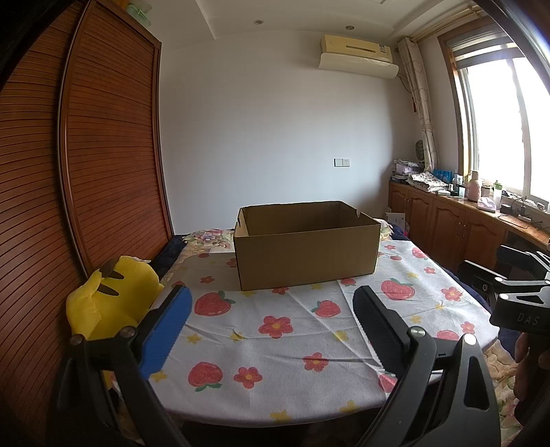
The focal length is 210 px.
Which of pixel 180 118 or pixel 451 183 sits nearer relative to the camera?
pixel 451 183

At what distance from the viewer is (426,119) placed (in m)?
1.470

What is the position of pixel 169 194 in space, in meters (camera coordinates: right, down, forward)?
(-1.123, -0.368, 2.081)

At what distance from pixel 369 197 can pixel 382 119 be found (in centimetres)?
89.5

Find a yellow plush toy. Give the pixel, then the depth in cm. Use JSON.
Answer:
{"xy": [110, 299], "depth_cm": 45.5}

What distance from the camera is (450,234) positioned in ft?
3.922

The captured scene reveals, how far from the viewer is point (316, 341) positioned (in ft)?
0.915

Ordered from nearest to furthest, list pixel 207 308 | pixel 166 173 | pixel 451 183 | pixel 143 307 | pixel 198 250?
1. pixel 207 308
2. pixel 143 307
3. pixel 198 250
4. pixel 451 183
5. pixel 166 173

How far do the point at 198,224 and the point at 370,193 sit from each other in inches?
75.37

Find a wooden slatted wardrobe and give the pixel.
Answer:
[86, 172]

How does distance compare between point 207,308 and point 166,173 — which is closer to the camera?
point 207,308

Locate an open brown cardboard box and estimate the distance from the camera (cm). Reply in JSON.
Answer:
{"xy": [306, 249], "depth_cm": 39.6}

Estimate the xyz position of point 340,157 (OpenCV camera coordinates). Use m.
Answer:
(0.690, -0.723, 2.006)

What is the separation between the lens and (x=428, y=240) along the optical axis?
1487 millimetres

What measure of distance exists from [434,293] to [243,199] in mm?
1956

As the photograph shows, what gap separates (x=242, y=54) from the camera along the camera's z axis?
1611 millimetres

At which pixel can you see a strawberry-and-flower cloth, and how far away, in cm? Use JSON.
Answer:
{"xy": [275, 330], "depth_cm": 31.0}

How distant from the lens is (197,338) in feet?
0.950

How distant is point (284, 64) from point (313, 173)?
1203 mm

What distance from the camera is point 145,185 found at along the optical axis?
0.925m

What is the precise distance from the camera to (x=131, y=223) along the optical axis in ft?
2.631
